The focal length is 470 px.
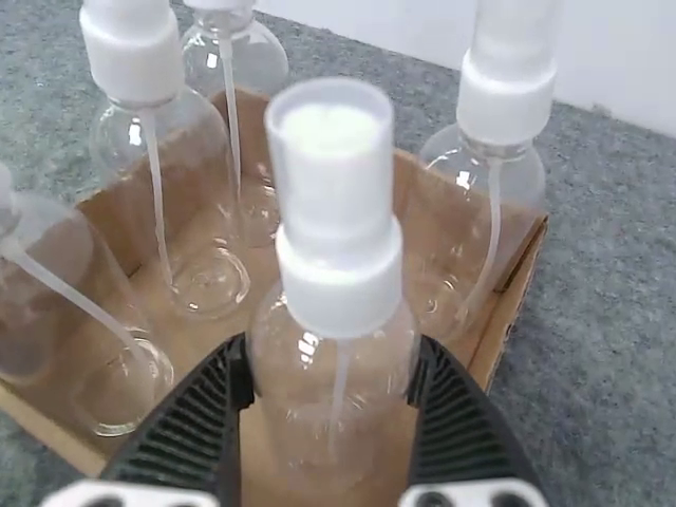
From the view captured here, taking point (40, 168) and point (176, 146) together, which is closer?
point (176, 146)

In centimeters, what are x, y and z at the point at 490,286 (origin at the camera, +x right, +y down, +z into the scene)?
(6.4, 1.5, 21.5)

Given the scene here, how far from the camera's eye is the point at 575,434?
195mm

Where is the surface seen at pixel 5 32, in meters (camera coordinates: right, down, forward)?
(-0.239, -0.155, 0.328)

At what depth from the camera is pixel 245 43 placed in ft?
0.551

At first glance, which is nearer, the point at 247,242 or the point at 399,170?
the point at 399,170

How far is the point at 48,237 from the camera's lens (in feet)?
0.369

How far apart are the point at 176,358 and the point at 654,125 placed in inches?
12.89

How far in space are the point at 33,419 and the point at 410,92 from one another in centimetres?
27.9

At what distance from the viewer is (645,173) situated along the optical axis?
296 mm

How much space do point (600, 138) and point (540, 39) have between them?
0.240m

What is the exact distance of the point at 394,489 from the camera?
0.568ft

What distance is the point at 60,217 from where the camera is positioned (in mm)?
117

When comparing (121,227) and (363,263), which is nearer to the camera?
(363,263)

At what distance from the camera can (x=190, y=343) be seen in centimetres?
20.1

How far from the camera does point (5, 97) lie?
28.7 cm

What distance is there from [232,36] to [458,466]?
5.83 inches
